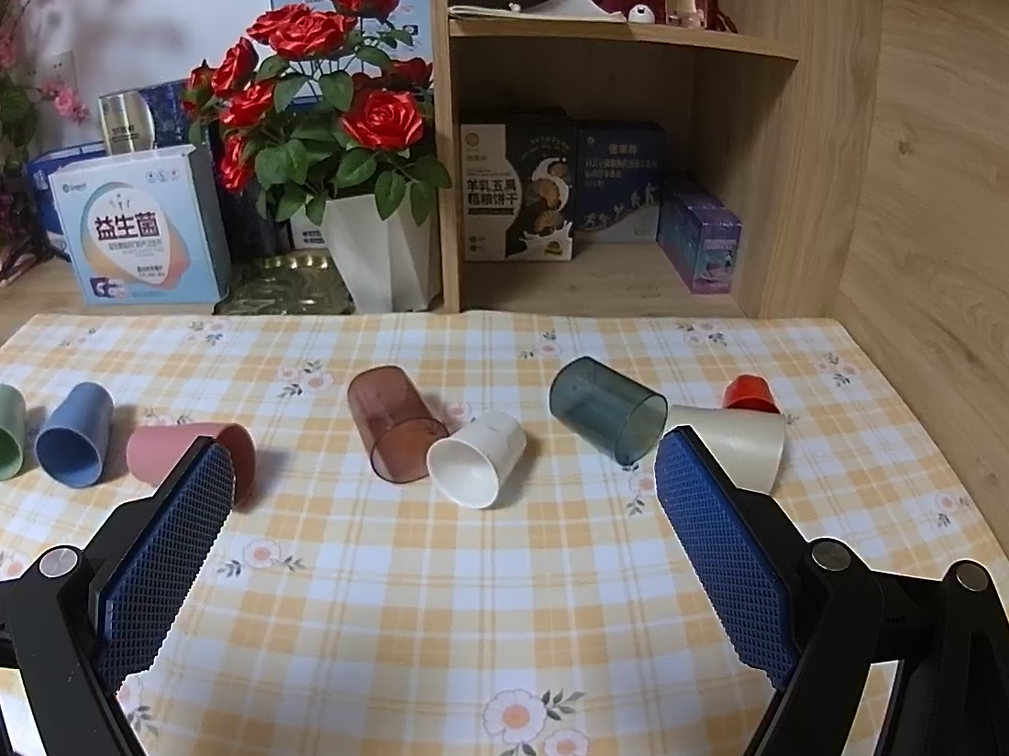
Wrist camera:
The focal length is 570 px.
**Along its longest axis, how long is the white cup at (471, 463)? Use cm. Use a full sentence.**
Measured along its longest side, the white cup at (471, 463) is about 8.3 centimeters.

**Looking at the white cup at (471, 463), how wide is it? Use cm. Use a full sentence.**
A grasp on the white cup at (471, 463) requires a jaw opening of about 5.6 centimeters.

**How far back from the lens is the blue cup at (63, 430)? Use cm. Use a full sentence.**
The range from the camera to the blue cup at (63, 430) is 42.2 centimeters.

